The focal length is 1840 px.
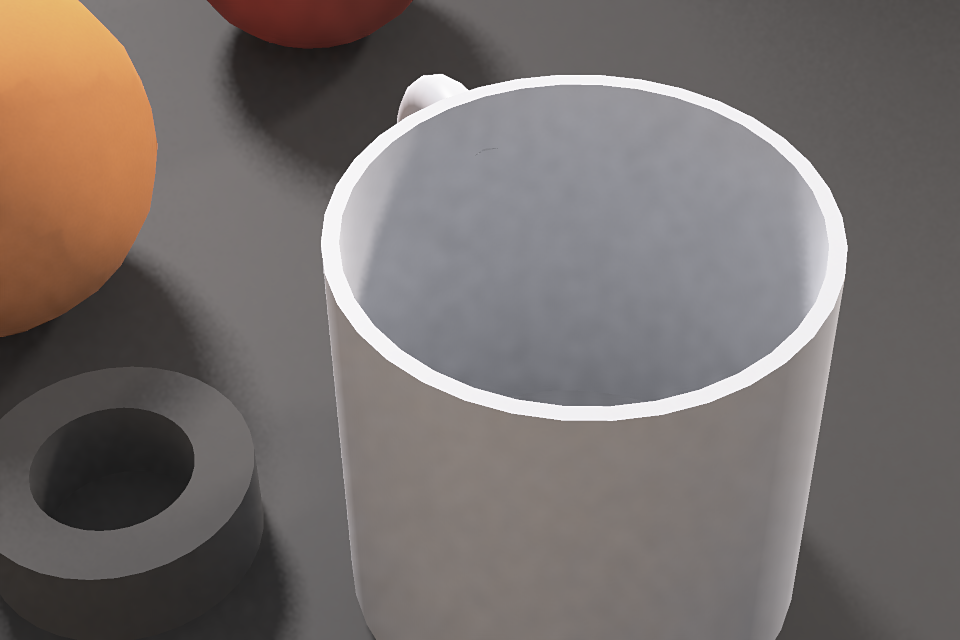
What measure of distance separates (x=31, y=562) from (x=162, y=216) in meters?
0.122

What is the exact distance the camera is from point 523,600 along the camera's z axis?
1.012ft

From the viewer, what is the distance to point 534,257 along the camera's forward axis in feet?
1.200

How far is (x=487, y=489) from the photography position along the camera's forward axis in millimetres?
292

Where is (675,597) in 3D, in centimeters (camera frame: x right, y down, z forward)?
(3.3, 4.7, 31.0)

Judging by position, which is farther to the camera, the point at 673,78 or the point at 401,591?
the point at 673,78

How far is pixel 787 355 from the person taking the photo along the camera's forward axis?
28.6cm

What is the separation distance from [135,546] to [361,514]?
1.83 inches

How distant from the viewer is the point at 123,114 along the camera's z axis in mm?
384

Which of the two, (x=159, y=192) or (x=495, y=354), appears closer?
(x=495, y=354)

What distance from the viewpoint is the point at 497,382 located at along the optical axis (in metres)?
0.387

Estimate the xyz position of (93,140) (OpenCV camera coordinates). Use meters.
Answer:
(-0.079, -0.037, 0.375)

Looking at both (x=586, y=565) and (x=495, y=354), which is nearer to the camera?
(x=586, y=565)

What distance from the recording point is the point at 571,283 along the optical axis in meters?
0.371

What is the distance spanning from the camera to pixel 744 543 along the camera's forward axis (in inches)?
12.24

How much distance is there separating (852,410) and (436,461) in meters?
0.131

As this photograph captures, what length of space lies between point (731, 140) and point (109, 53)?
13.7 centimetres
